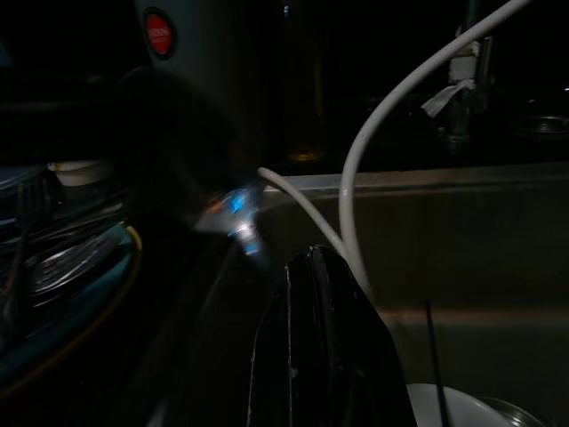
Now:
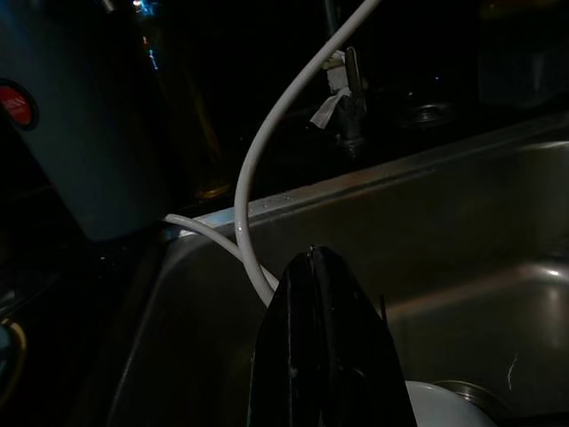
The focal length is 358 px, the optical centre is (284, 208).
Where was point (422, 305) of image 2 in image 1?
[484, 319]
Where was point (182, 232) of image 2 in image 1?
[268, 187]
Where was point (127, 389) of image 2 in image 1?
[209, 310]
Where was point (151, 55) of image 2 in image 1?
[285, 10]
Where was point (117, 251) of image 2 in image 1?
[211, 189]
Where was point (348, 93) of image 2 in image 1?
[471, 86]
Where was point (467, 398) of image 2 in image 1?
[515, 422]
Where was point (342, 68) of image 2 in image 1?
[470, 59]
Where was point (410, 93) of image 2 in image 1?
[531, 100]
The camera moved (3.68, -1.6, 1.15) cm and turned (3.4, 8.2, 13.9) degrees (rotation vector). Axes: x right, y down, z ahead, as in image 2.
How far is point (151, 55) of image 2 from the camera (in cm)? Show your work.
Same point in image 1: (285, 10)
Lens distortion: small
Corrected for the turn = (285, 10) rotated by (-3.4, -8.2, -13.9) degrees = (190, 45)
Parallax in x = 190 - 151 = 39 px
Pixels from centre = 190 - 284 = -94 px
Depth = (focal length * move right - pixels from centre * move ahead) / parallax = (358 * 3.68 - (-94) * 1.15) / 39 = (1317.44 - (-108.1)) / 39 = 1425.54 / 39 = 36.6 cm
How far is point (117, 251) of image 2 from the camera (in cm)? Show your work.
Same point in image 1: (211, 189)
Lens distortion: small
Corrected for the turn = (211, 189) rotated by (-3.4, -8.2, -13.9) degrees = (156, 235)
Parallax in x = 156 - 117 = 39 px
Pixels from centre = 156 - 284 = -128 px
Depth = (focal length * move right - pixels from centre * move ahead) / parallax = (358 * 3.68 - (-128) * 1.15) / 39 = (1317.44 - (-147.2)) / 39 = 1464.64 / 39 = 37.6 cm
